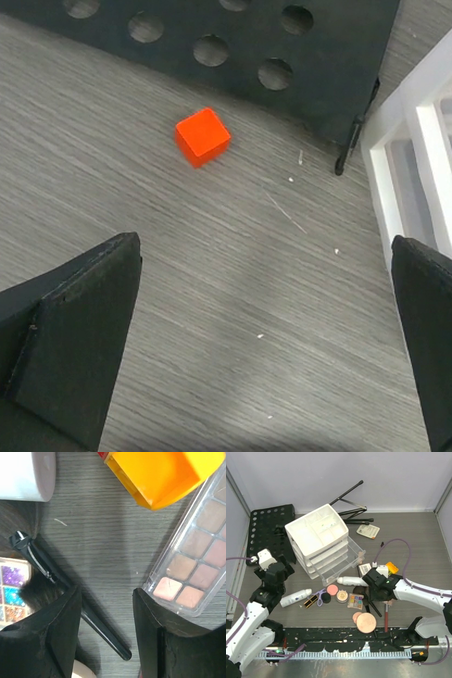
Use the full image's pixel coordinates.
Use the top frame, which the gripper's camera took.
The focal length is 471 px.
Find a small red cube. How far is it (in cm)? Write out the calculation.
Position in the image: (202, 136)
Endpoints: (180, 149), (223, 125)
Size in pixels = √((223 − 180)² + (149 − 125)²) = 49 px
Actual size ≈ 3.0 cm
Distance from the camera = focal length × actual size / size in pixels = 471 × 3.0 / 49 = 28.8 cm
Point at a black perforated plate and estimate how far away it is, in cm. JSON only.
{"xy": [192, 6], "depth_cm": 30.6}
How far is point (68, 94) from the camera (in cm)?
29.7
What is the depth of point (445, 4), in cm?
37.9
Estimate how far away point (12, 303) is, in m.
0.09
